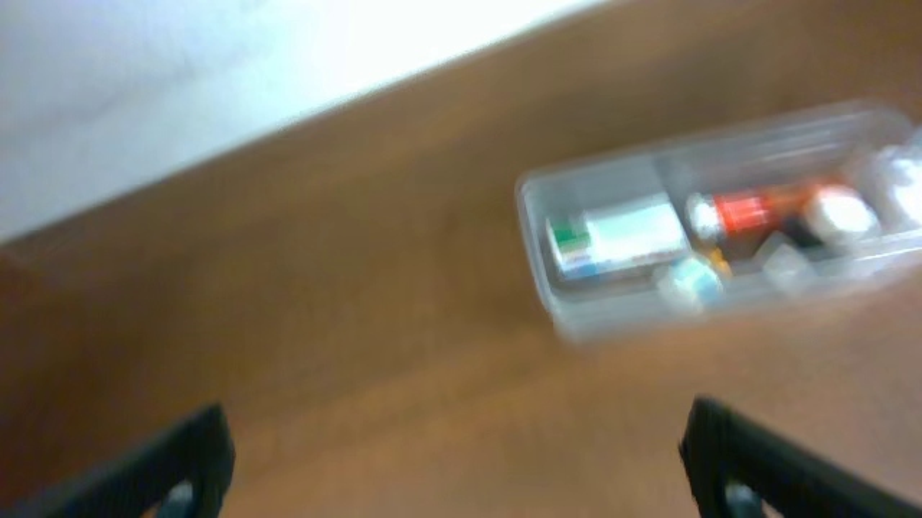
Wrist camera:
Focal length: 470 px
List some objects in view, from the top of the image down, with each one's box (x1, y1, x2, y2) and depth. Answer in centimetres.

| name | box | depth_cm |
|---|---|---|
| clear plastic container | [517, 102, 922, 342] | 48.6 |
| red bottle | [686, 181, 836, 242] | 46.6 |

